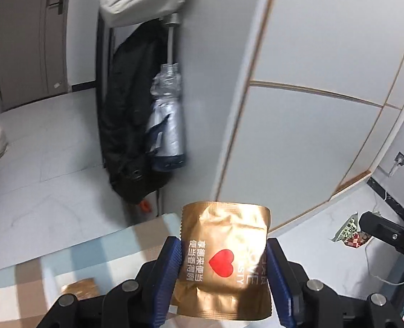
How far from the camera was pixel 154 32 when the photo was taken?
1.305ft

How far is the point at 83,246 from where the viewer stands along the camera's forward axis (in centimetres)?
32.6

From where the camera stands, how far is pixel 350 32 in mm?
328

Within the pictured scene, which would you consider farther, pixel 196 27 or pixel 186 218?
pixel 196 27

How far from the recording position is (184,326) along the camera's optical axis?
0.824ft

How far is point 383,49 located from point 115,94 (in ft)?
2.41

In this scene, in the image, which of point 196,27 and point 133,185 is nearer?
point 196,27

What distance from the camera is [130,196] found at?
0.58 m

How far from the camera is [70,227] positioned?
0.80m

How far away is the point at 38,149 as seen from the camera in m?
1.18

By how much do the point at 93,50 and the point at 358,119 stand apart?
2.29 m

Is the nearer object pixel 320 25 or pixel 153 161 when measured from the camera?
pixel 320 25

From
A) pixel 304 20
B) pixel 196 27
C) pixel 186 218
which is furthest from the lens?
pixel 196 27

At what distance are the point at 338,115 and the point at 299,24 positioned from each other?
329 mm

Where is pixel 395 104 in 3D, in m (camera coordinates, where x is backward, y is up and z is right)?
(-0.795, 0.357, 0.993)

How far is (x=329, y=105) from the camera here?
0.46m

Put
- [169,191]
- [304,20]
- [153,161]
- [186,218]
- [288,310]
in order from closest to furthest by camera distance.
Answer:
1. [288,310]
2. [186,218]
3. [304,20]
4. [153,161]
5. [169,191]

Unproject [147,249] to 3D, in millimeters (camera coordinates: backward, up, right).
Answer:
(-344, -141, -94)

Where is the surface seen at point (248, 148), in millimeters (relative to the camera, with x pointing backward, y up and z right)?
(-404, 30, 85)

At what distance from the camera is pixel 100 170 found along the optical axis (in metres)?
1.10

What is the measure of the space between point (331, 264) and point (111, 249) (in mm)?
931

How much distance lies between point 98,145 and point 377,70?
142.2cm

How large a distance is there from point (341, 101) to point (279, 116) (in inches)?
9.46
